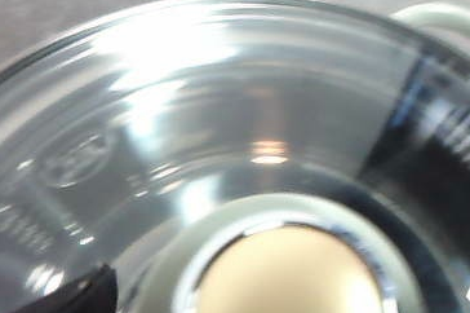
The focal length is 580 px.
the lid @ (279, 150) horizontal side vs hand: Left
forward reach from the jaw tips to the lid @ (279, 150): 13 cm
